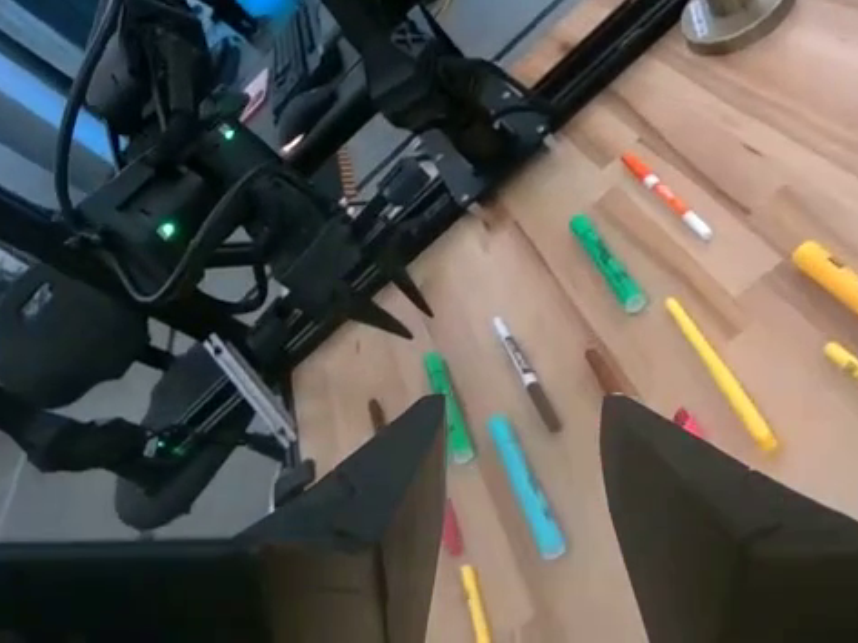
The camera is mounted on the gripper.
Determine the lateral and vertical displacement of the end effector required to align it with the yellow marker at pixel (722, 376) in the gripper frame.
Right by 14.8cm, down by 11.1cm.

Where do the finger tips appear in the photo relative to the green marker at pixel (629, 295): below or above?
Below.

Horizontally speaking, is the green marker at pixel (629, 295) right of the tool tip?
Yes.

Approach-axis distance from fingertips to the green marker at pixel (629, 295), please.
33.3cm.

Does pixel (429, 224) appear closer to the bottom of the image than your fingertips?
No.

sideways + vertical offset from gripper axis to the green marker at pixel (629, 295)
Right by 10.8cm, down by 8.5cm.

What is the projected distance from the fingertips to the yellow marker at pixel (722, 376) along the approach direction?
24.3cm.

